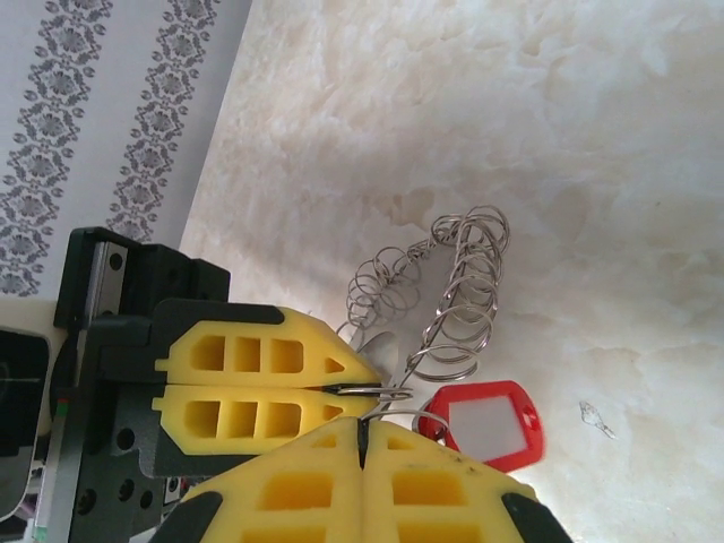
Find which of the point at (485, 121) and the point at (199, 413) lies farther from the camera. Answer in a sentence. The point at (485, 121) is farther.
Find which of the point at (103, 120) and the point at (390, 313) lies farther from the camera. Answer in a sentence. The point at (103, 120) is farther.
Find which of the point at (649, 275) and the point at (246, 385) lies farther from the camera. Answer in a sentence. The point at (649, 275) is farther.
how far away is the point at (503, 203) from the camera in this shot
Tell me briefly. Roughly 9.1 inches.
Estimate, in the real 3D scene, the distance from the point at (390, 313) to the point at (246, 385). Tell me briefly. ~6.2 inches
